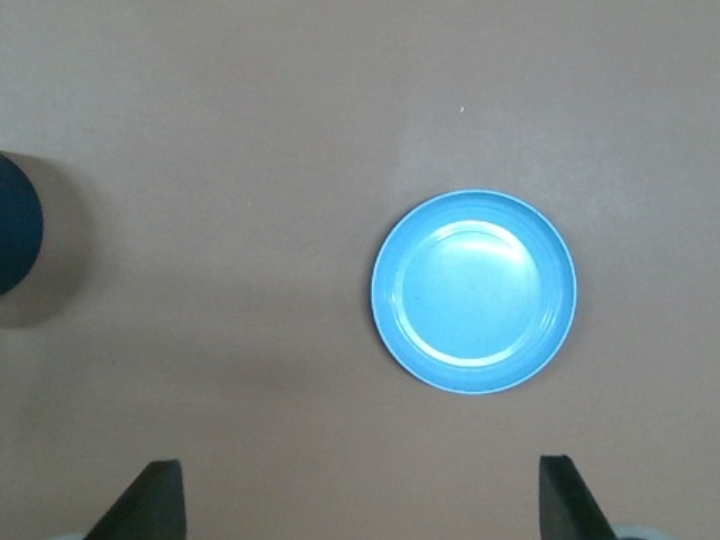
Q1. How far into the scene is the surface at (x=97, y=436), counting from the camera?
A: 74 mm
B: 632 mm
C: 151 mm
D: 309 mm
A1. B

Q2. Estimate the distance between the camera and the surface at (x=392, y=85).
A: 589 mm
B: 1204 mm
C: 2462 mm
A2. A

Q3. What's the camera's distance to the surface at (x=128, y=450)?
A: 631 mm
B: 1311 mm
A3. A

